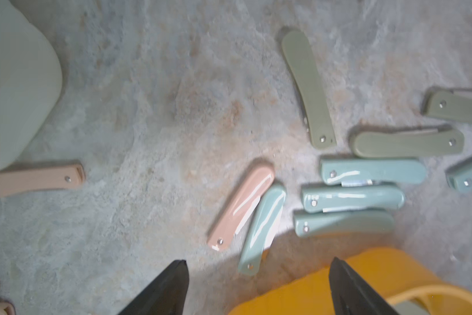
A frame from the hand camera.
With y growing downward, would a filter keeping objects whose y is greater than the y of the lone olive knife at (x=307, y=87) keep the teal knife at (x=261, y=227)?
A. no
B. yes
B

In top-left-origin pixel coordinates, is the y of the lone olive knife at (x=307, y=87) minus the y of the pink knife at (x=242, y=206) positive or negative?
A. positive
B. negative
B

